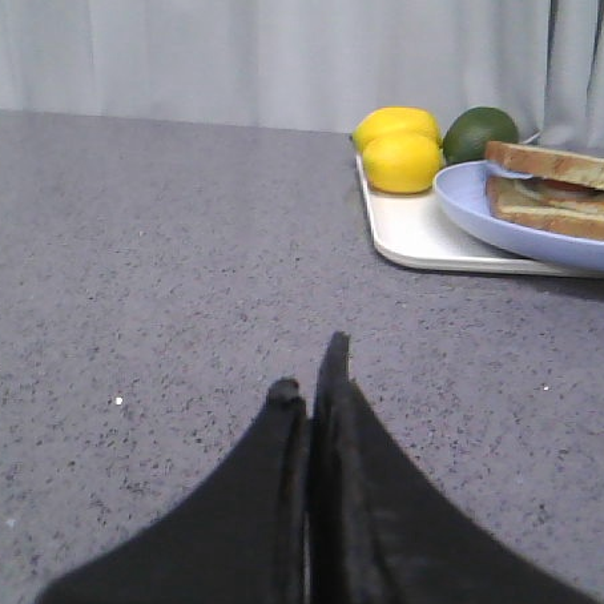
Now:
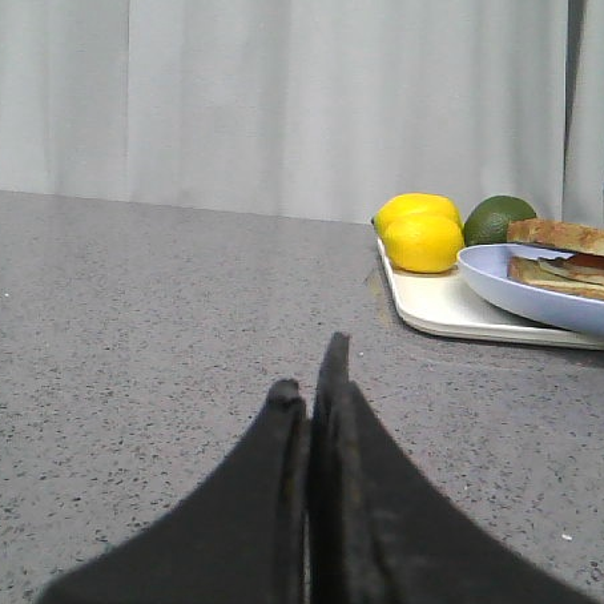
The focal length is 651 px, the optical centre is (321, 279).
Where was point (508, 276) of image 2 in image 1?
[485, 200]
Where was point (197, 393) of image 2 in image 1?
[180, 344]
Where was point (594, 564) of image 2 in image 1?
[541, 506]
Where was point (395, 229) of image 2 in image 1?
[373, 150]
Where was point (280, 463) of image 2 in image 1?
on the gripper
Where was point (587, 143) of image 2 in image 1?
[573, 43]
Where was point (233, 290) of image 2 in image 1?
[212, 223]
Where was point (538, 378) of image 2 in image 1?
[506, 311]
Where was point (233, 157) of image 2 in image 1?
[206, 67]
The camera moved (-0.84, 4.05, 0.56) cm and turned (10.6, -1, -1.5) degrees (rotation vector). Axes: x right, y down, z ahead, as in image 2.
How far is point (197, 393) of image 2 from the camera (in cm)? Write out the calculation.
Same point in image 1: (180, 344)
Lens distortion: small
Without the rotation = (180, 344) rotated by (-10.6, 1, 1.5) degrees = (184, 465)
Disparity in y = 465 - 393 = 72 px
Pixels from centre = 465 - 279 = 186 px
Depth = (focal length * move down - pixels from centre * move ahead) / disparity = (651 * 4.05 - 186 * 0.56) / 72 = (2636.55 - 104.16) / 72 = 2532.39 / 72 = 35.2 cm
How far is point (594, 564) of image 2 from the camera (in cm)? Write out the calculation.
Same point in image 1: (541, 506)
Lens distortion: small
Without the rotation = (541, 506) rotated by (-10.6, 1, 1.5) degrees = (566, 661)
Disparity in y = 661 - 564 = 97 px
Pixels from centre = 661 - 279 = 382 px
Depth = (focal length * move down - pixels from centre * move ahead) / disparity = (651 * 4.05 - 382 * 0.56) / 97 = (2636.55 - 213.92) / 97 = 2422.63 / 97 = 25.0 cm
